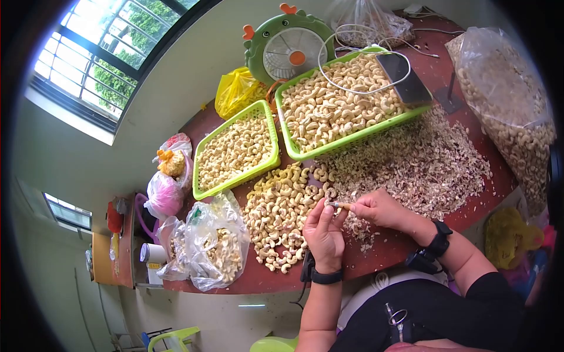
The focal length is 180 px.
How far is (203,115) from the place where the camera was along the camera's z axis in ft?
2.84

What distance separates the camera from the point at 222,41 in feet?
5.58

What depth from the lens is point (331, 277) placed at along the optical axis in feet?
0.97

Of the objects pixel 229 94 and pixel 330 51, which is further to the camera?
pixel 229 94

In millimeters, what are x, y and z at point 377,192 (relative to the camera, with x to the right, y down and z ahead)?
(154, 14, 281)

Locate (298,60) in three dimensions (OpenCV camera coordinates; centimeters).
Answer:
(3.1, -34.5, 41.5)

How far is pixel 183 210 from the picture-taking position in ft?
2.23

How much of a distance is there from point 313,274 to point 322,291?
0.04m

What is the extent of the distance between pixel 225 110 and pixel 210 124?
0.856 feet

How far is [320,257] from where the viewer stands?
29.8 centimetres

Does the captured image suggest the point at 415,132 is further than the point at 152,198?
No

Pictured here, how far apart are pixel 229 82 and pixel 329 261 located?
65.7 centimetres

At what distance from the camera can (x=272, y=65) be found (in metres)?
0.52

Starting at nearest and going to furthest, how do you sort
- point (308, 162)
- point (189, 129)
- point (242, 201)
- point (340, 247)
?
point (340, 247) → point (308, 162) → point (242, 201) → point (189, 129)

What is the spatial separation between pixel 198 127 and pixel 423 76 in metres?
1.01

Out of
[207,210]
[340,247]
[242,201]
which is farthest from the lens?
[242,201]

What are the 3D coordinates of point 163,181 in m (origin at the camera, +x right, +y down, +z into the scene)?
(-0.473, -0.012, 0.576)

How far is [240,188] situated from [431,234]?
0.51 m

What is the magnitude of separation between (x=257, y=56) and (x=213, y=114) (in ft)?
1.69

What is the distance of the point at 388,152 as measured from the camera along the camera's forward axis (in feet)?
1.13

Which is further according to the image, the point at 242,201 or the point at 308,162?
the point at 242,201

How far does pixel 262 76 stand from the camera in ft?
1.44

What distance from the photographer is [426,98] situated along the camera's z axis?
244mm
